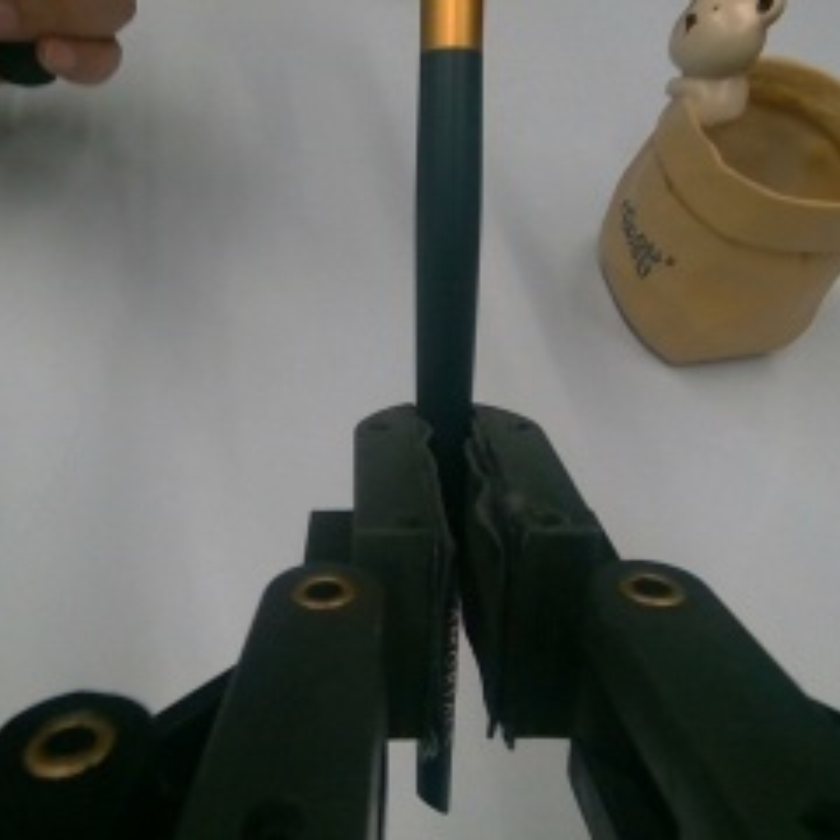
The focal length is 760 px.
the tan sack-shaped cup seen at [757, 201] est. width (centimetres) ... 7.2
